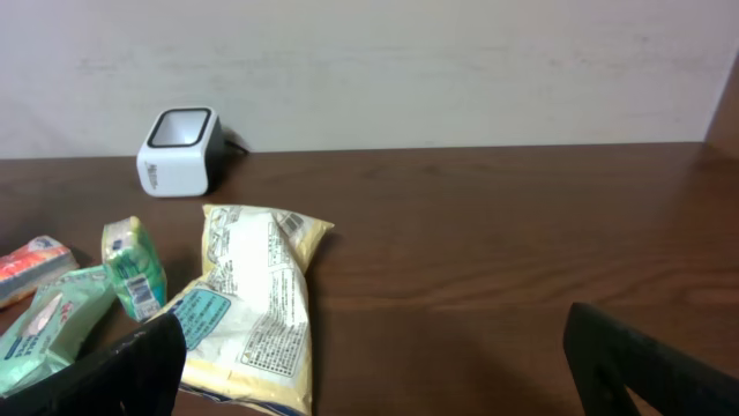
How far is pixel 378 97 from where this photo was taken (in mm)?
570

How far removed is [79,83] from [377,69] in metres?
0.45

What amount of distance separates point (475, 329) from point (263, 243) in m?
0.18

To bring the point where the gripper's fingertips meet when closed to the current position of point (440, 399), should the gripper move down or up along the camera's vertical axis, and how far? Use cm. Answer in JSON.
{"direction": "down", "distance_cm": 9.3}

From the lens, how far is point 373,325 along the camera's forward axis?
0.30 m

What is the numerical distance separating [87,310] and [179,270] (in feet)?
0.28

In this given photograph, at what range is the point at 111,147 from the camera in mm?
614

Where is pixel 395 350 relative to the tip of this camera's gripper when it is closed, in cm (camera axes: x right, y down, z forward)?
(2.2, 7.4, 18.6)

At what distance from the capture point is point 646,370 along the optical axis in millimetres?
68

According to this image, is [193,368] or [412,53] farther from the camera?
[412,53]

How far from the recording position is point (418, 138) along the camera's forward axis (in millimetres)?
604

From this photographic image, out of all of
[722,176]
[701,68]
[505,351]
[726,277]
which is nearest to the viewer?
[505,351]

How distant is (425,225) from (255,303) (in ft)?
0.69

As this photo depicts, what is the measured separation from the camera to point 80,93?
568mm

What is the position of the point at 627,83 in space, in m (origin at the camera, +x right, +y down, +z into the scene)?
(0.394, -0.185, 0.559)

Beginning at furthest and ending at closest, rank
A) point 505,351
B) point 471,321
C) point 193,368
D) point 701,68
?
point 701,68, point 471,321, point 505,351, point 193,368

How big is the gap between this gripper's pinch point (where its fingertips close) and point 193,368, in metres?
0.17

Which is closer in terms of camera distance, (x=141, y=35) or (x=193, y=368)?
(x=193, y=368)

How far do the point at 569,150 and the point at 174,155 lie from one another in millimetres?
568

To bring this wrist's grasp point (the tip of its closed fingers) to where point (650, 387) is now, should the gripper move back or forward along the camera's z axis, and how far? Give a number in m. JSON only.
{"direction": "back", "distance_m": 0.028}

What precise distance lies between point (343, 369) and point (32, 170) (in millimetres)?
628

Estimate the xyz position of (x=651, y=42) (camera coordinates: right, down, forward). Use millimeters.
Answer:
(409, -235, 530)

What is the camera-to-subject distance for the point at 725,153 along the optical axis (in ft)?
1.83

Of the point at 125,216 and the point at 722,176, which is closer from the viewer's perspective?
the point at 125,216

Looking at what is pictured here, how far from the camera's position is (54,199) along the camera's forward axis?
1.652 ft

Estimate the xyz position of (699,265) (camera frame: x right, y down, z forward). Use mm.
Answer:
(313, 55, 349)

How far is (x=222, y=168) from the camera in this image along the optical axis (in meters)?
0.55
